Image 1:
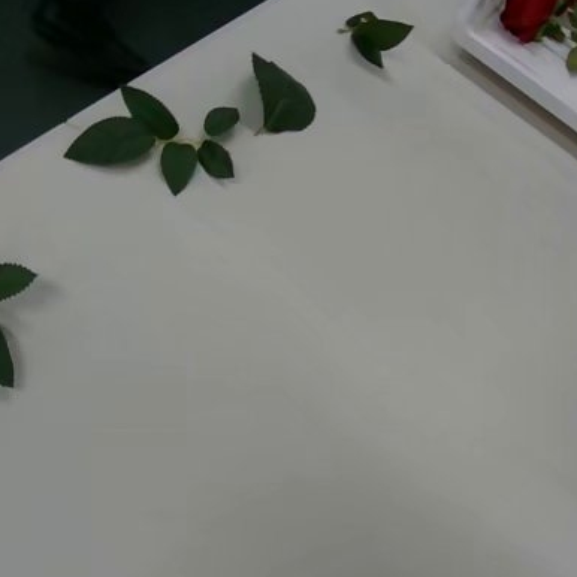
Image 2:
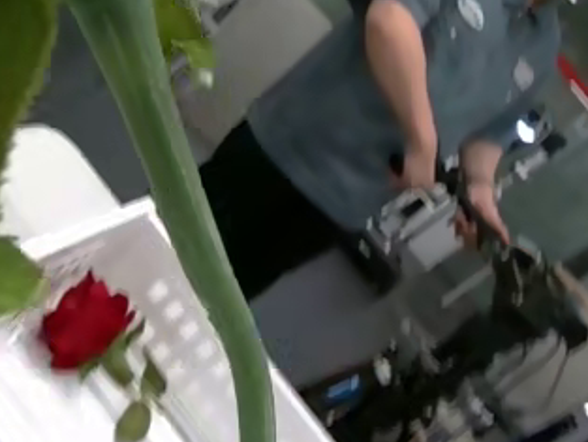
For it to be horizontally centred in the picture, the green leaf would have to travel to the right.
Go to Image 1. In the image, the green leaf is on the left.
